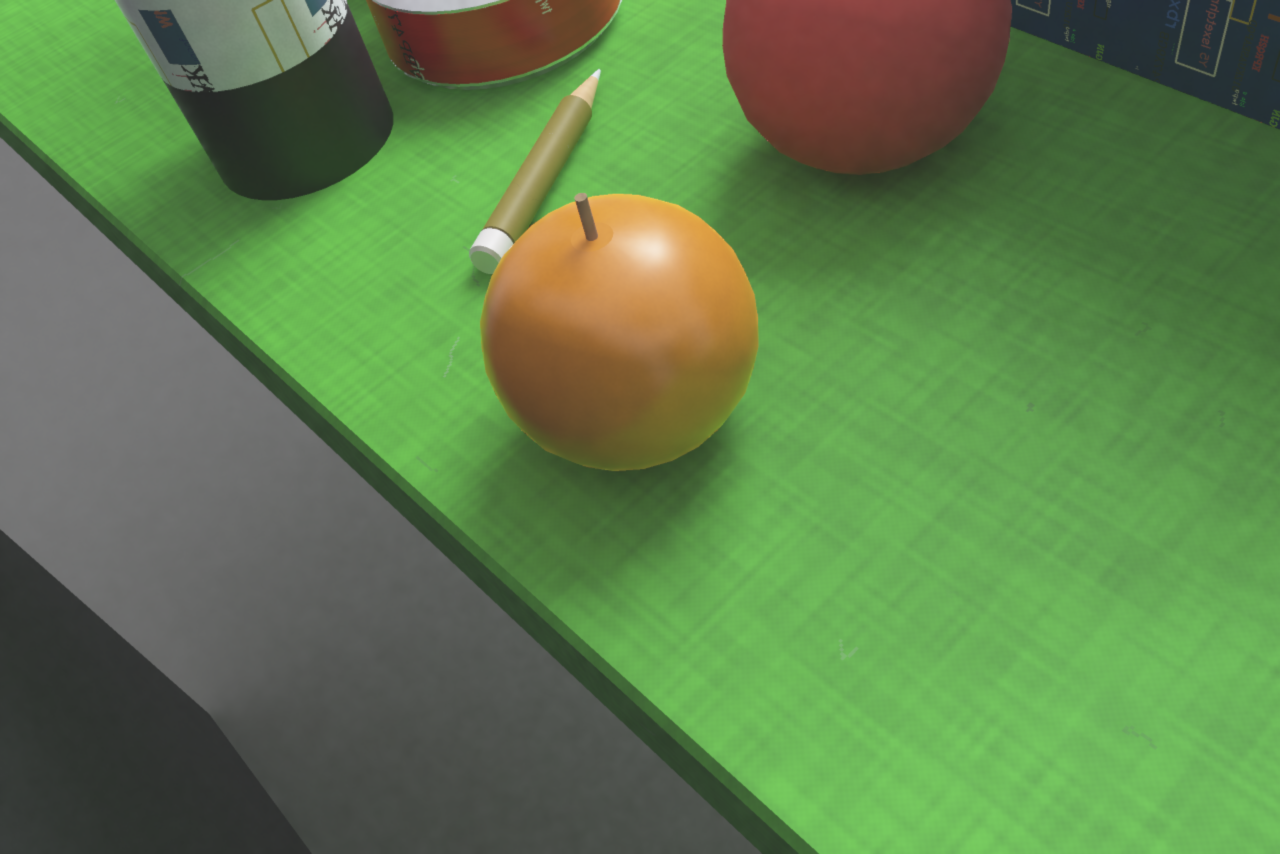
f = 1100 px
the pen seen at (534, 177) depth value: 12.3 inches
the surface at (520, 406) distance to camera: 8.9 inches
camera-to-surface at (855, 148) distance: 10.7 inches
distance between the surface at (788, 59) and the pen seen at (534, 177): 3.3 inches
